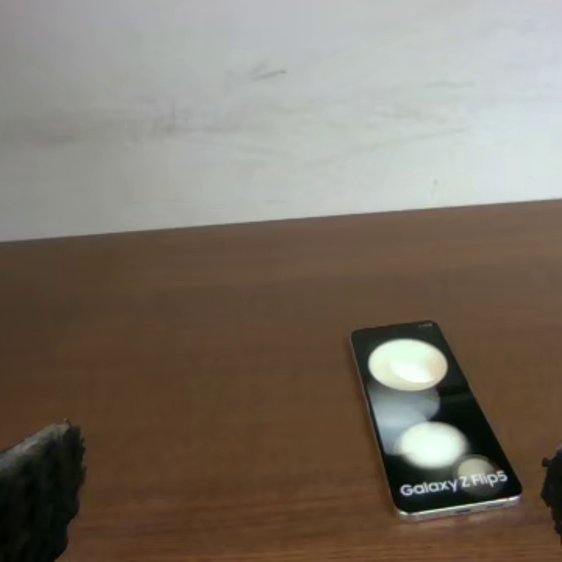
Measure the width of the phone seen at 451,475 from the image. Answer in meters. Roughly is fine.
Close to 0.07 m.

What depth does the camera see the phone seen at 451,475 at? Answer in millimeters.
Approximately 282 mm.

